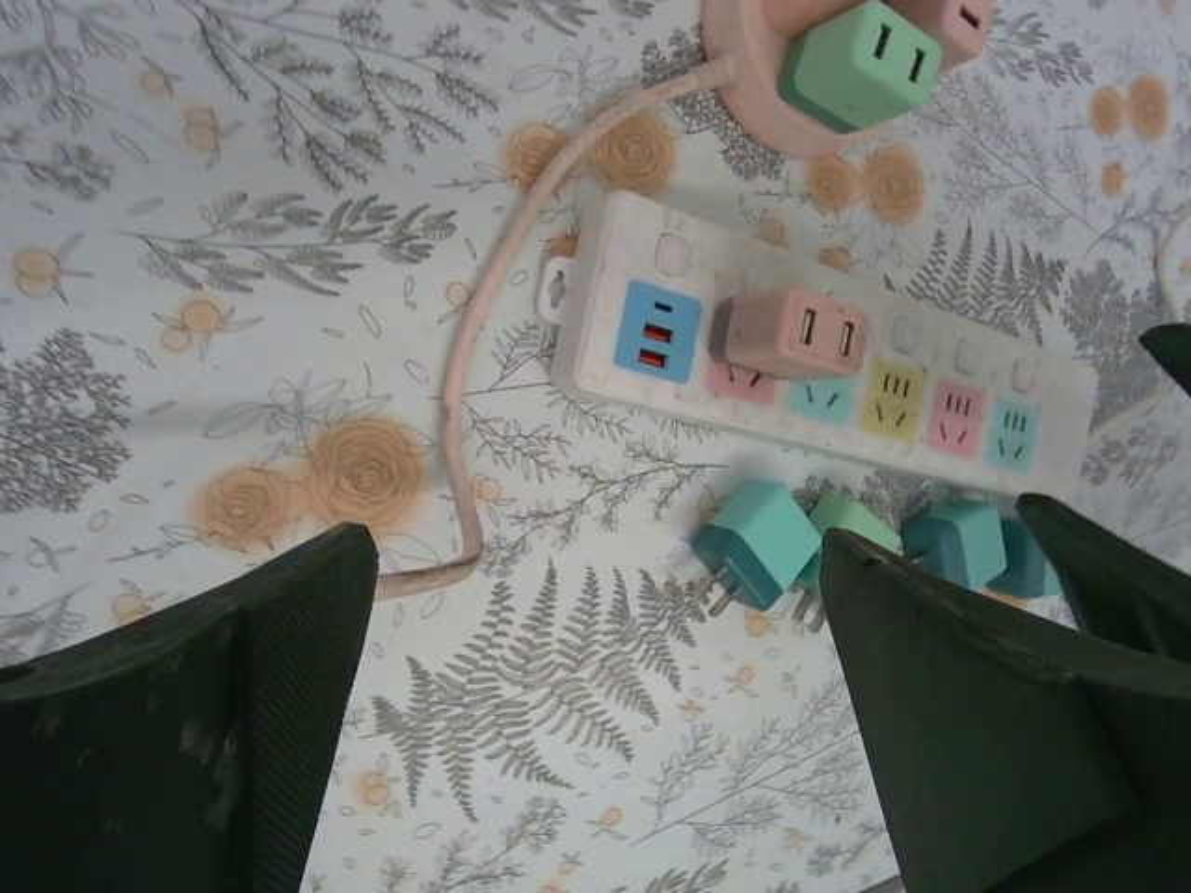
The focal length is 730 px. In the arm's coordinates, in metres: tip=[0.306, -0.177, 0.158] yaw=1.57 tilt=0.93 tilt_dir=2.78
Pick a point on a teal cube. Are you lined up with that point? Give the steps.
Teal cube: at (862, 69)
Going straight down, the gripper lands at: (437, 490)
Error right in the image ~ 0.136 m
Error up in the image ~ 0.153 m
Image right, in the arm's axes = (cos(yaw), sin(yaw)) = (cos(1.57), sin(1.57)) = (0.001, 1.000)
Image up, in the arm's axes = (-sin(yaw), cos(yaw)) = (-1.000, 0.001)
Move = error right * image right + error up * image up = 0.136 * (0.001, 1.000) + 0.153 * (-1.000, 0.001) = (-0.153, 0.136) m
Target = tip + move = (0.306, -0.177) + (-0.153, 0.136) = (0.153, -0.041) m
Distance to move = sqrt((-0.153)**2 + 0.136**2) = 0.205 m
Lined up (within 0.02 m)? 0.205 >= 0.02, so no
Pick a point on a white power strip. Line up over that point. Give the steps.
White power strip: at (953, 400)
Going straight down, the gripper lands at: (437, 490)
Error right in the image ~ 0.241 m
Error up in the image ~ 0.037 m
Image right, in the arm's axes = (cos(yaw), sin(yaw)) = (cos(1.57), sin(1.57)) = (0.001, 1.000)
Image up, in the arm's axes = (-sin(yaw), cos(yaw)) = (-1.000, 0.001)
Move = error right * image right + error up * image up = 0.241 * (0.001, 1.000) + 0.037 * (-1.000, 0.001) = (-0.037, 0.241) m
Target = tip + move = (0.306, -0.177) + (-0.037, 0.241) = (0.269, 0.064) m
Distance to move = sqrt((-0.037)**2 + 0.241**2) = 0.244 m
Lined up already (within 0.02 m)? 0.244 >= 0.02, so no
